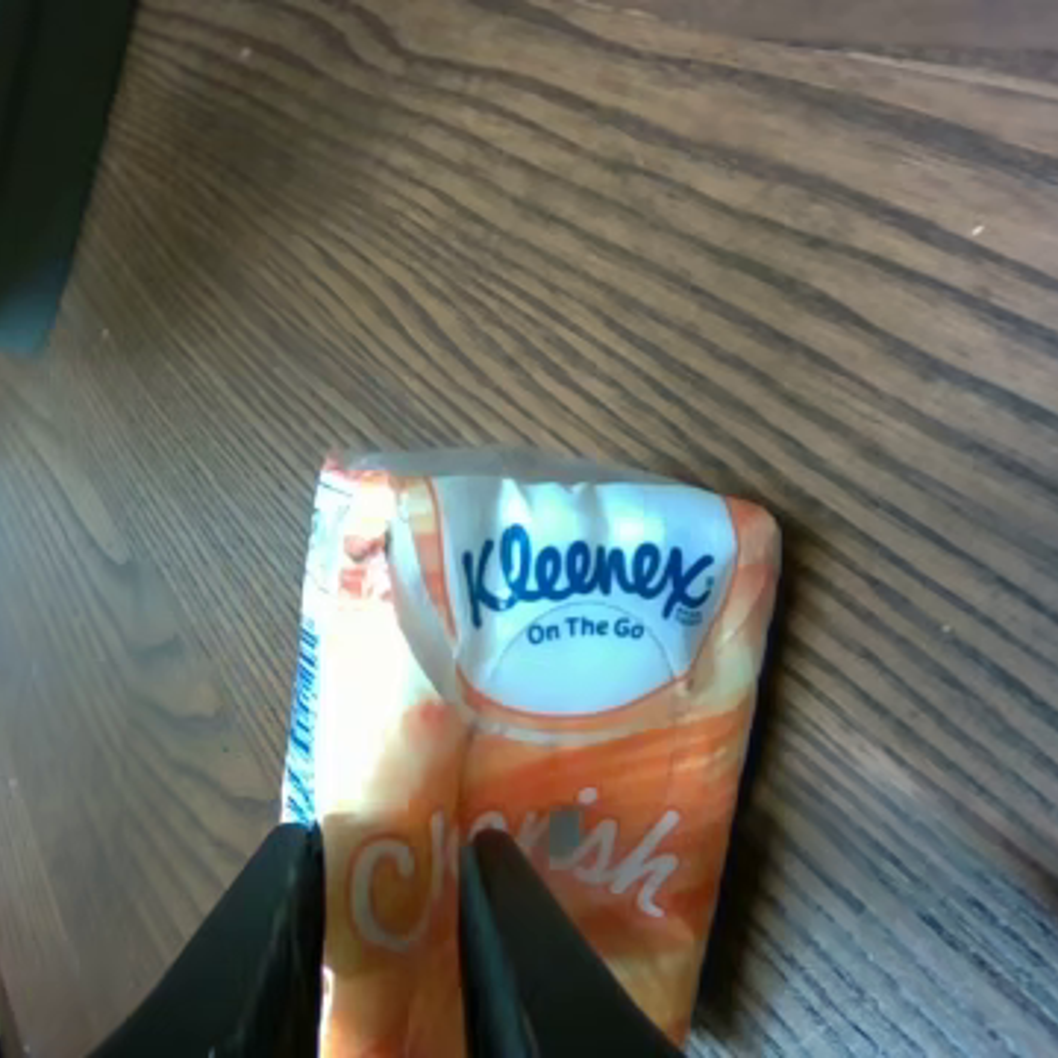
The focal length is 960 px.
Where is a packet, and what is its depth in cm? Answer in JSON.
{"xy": [542, 589], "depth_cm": 10.1}
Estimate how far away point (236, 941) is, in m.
0.068
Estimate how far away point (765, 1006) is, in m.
0.117
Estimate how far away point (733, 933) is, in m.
0.121
